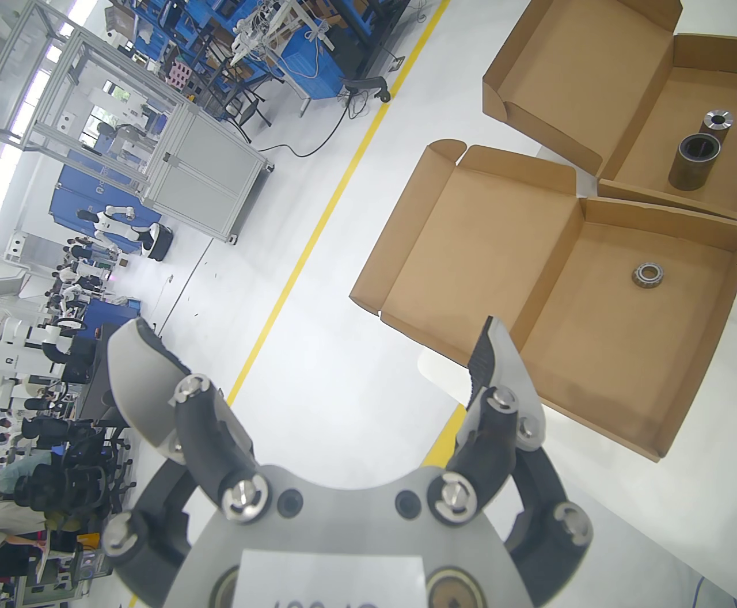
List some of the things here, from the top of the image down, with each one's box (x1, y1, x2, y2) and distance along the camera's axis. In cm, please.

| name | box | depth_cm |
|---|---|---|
| blue plastic bin | [278, 26, 344, 99] | 196.9 |
| open brown cardboard box | [350, 140, 737, 460] | 38.9 |
| white humanoid robot | [77, 206, 173, 261] | 391.2 |
| black office chair | [62, 430, 136, 513] | 267.4 |

